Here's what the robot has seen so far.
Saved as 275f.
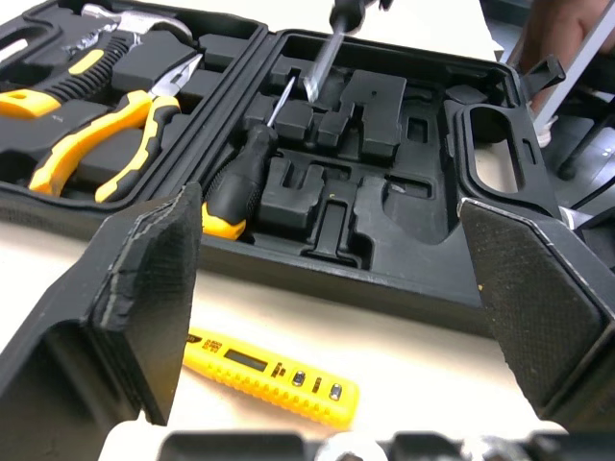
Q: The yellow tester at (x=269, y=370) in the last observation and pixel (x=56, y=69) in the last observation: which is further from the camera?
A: pixel (x=56, y=69) in the last observation
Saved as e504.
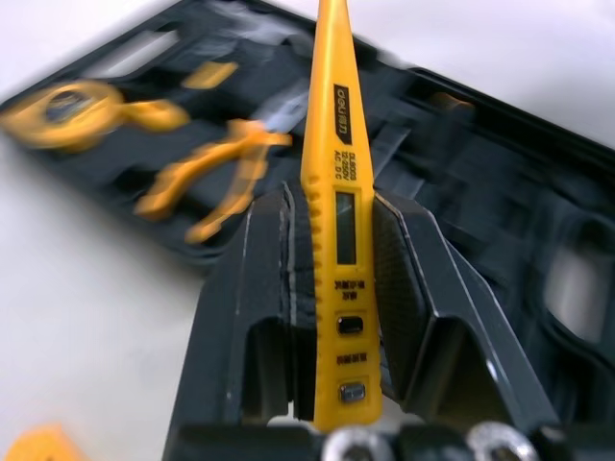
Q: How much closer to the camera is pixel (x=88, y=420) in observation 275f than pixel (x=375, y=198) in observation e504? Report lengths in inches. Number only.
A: 0.9
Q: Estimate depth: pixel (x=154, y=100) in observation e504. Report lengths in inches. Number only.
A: 10.0
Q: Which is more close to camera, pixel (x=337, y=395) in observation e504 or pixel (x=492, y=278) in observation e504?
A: pixel (x=337, y=395) in observation e504
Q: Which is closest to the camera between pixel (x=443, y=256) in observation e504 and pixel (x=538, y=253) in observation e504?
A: pixel (x=443, y=256) in observation e504
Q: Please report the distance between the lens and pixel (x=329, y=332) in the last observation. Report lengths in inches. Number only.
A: 2.9
